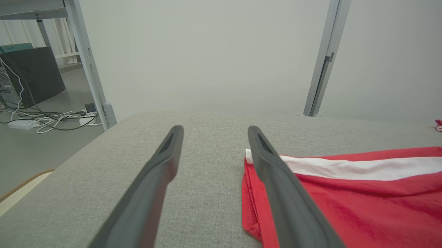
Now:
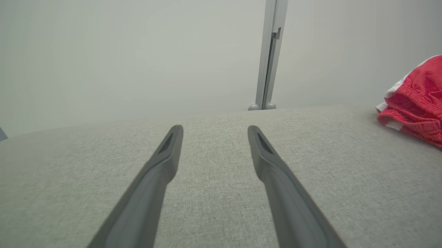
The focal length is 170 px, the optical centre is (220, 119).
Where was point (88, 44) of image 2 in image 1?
[186, 56]
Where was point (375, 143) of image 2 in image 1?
[392, 145]
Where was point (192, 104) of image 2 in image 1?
[249, 107]
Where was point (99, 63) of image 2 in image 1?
[190, 70]
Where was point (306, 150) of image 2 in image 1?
[339, 141]
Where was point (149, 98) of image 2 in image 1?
[218, 99]
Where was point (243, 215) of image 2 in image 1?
hidden
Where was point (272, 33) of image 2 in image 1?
[326, 57]
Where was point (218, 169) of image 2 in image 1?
[281, 141]
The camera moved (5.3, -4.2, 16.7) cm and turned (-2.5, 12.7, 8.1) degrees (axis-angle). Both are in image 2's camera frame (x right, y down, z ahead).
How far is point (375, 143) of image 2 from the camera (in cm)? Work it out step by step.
Same point in image 1: (392, 145)
Lens distortion: too large to triangulate
Estimated depth ≈ 23.1 cm
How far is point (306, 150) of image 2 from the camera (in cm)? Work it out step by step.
Same point in image 1: (339, 141)
Lens distortion: small
With the camera's turn undone = (339, 141) rotated by (2.5, -12.7, -8.1) degrees = (291, 119)
Parallax in y = 119 - 150 = -31 px
Pixels from centre = 119 - 119 = 0 px
Depth = (focal length * move down - pixels from centre * move ahead) / parallax = (170 * (-4.2) - 0 * 16.7) / (-31) = (-714 - 0) / (-31) = -714 / (-31) = 23.0 cm
